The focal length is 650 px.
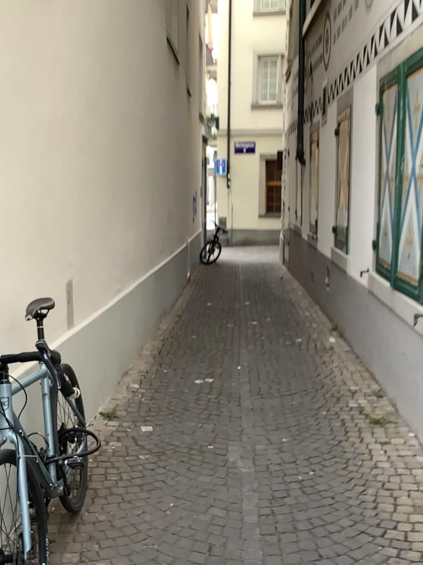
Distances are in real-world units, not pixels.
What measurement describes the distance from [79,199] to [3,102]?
3.96ft

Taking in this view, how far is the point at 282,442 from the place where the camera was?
3.98 metres

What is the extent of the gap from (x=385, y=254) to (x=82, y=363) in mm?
2339

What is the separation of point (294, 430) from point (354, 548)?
1.46 metres

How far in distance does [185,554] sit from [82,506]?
1.97 feet

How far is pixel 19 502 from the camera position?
207 centimetres

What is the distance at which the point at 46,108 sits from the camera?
11.1 ft

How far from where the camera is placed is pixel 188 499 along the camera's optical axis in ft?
10.5

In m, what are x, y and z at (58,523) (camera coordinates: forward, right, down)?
(2.83, -0.69, 1.08)

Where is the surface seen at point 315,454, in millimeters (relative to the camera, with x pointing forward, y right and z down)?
(3774, 615, 1014)

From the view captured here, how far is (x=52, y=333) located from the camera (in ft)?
11.9

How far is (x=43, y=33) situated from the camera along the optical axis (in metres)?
3.35

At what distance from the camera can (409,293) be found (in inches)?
172

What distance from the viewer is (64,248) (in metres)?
3.68

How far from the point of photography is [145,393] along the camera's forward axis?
489cm

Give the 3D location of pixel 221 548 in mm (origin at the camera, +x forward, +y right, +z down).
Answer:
(2748, 45, 1154)
